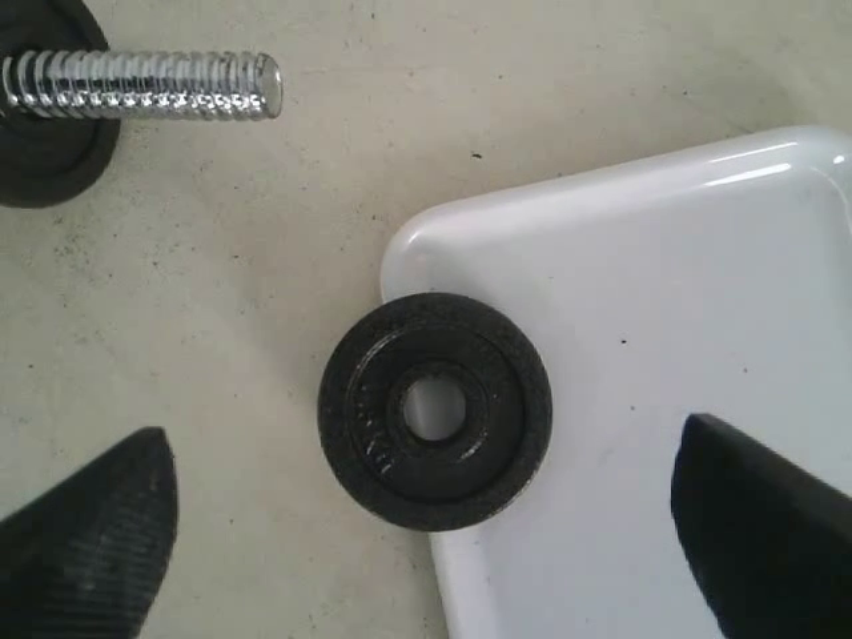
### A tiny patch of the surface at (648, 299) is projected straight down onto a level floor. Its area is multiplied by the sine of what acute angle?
89 deg

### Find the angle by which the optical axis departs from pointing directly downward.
6 deg

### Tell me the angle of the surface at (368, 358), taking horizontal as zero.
8 deg

